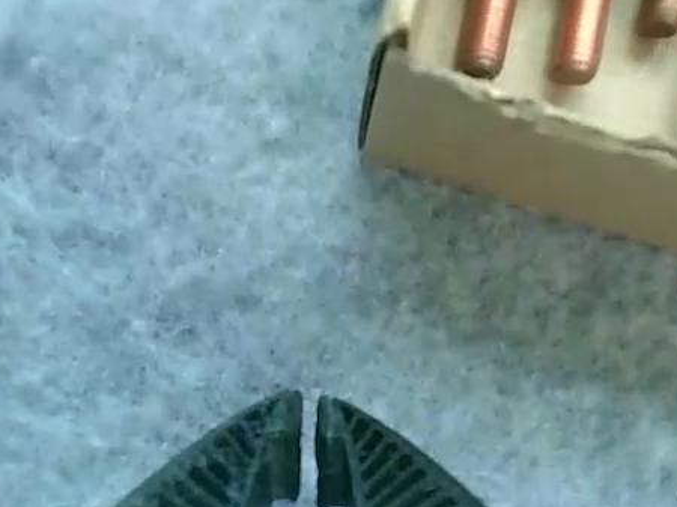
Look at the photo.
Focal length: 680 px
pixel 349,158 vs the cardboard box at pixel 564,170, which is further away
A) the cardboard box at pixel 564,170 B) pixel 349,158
B) pixel 349,158

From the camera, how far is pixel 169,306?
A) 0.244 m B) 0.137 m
B) 0.137 m

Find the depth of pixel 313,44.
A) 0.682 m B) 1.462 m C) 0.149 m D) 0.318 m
C) 0.149 m

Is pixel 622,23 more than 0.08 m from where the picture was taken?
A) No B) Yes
B) Yes

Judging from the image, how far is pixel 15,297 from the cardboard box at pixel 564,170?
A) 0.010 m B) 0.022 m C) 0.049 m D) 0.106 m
D) 0.106 m

